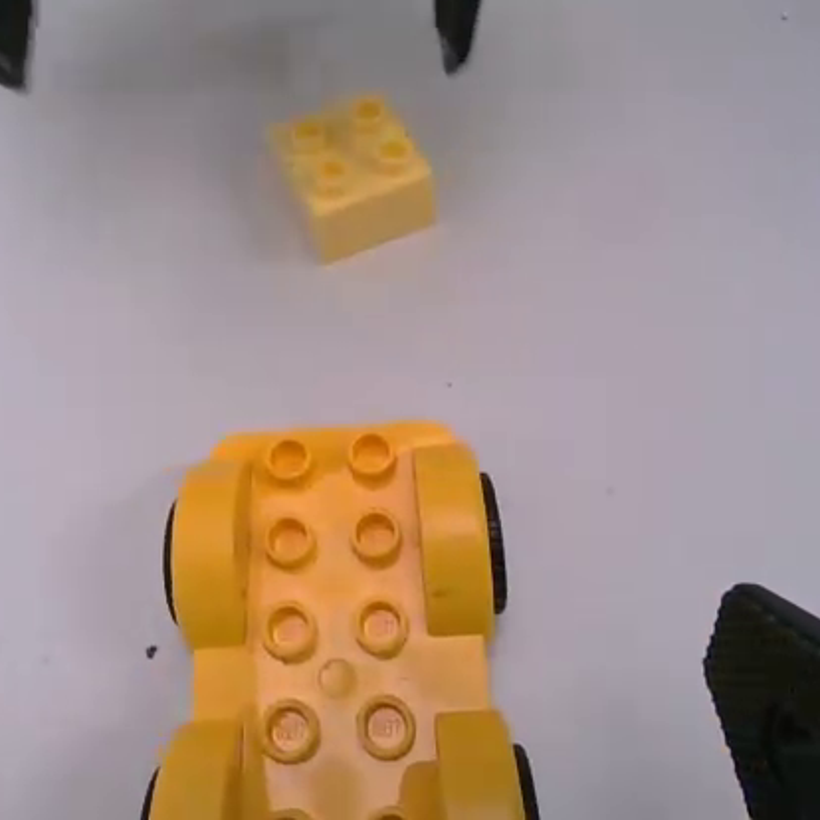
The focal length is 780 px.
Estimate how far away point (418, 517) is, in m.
0.13
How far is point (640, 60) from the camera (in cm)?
23.4
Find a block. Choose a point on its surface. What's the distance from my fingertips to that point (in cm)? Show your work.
Where the fingertips would meet: pixel (341, 632), depth ≈ 9.5 cm
Block: pixel (353, 167), depth ≈ 19.4 cm
Ahead = object depth - fingertip depth = 19.4 - 9.5 = 9.9 cm
Right of the fingertips ≈ 0.3 cm
Down from the fingertips ≈ -8.1 cm
Distance = √(ahead² + right² + down²) = √(9.9² + 0.3² + (-8.1)²) = 12.8 cm
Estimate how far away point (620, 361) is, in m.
0.18
